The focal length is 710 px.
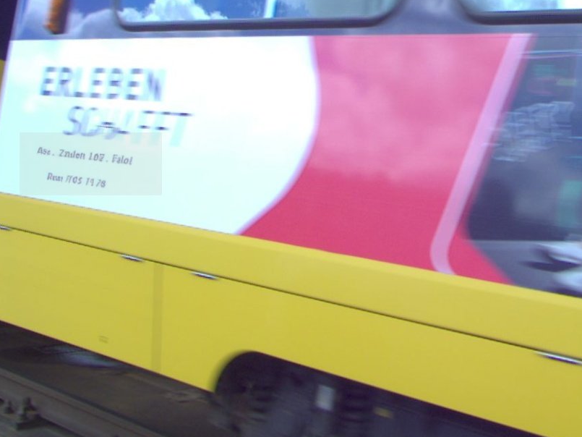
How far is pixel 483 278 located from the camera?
200 centimetres

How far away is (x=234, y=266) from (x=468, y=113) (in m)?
1.01

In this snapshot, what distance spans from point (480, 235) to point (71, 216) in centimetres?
192

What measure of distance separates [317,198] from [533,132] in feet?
2.63

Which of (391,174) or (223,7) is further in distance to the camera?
(223,7)

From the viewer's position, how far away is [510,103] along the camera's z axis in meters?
1.97

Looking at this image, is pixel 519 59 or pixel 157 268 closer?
pixel 519 59

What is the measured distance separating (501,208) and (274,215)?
865 millimetres

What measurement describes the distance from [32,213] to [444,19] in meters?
2.10

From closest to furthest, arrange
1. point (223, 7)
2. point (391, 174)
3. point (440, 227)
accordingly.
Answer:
point (440, 227), point (391, 174), point (223, 7)

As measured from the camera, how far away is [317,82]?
2.49 m

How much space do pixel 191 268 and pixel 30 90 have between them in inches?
53.2

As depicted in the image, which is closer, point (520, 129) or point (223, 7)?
point (520, 129)

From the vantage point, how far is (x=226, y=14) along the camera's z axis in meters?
2.69

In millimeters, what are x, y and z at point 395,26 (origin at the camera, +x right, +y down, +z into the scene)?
(336, -591, 2250)

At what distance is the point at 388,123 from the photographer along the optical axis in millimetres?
2287

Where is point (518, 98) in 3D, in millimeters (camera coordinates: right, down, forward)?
(646, -328, 1951)

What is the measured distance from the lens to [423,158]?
85.5 inches

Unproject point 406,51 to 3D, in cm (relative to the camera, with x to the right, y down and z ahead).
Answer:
(38, -52, 227)

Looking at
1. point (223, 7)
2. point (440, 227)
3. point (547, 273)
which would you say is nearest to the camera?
point (547, 273)

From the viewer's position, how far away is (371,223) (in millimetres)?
2282

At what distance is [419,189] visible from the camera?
2.18 m

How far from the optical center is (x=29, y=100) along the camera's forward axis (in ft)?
11.6
